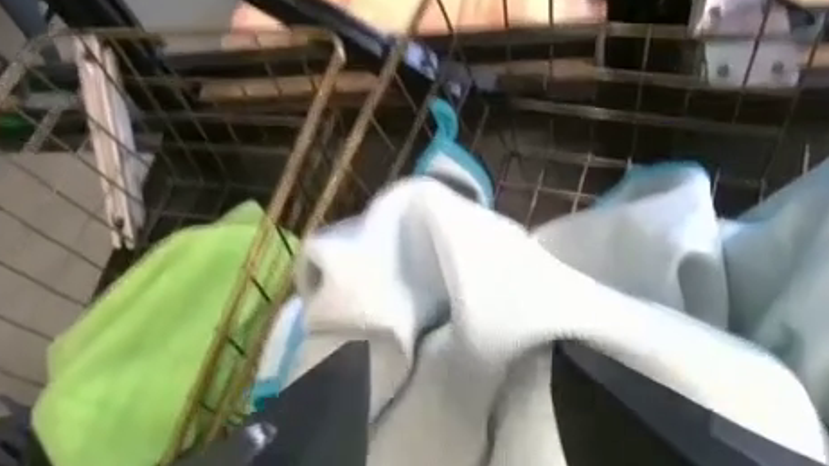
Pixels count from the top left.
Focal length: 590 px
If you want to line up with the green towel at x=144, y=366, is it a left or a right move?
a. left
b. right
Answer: a. left
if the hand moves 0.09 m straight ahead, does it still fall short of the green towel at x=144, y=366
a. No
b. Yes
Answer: b. Yes
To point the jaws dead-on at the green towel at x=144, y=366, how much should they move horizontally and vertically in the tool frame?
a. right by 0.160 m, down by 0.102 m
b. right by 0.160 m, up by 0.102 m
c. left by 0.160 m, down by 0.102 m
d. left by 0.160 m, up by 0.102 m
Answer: c. left by 0.160 m, down by 0.102 m
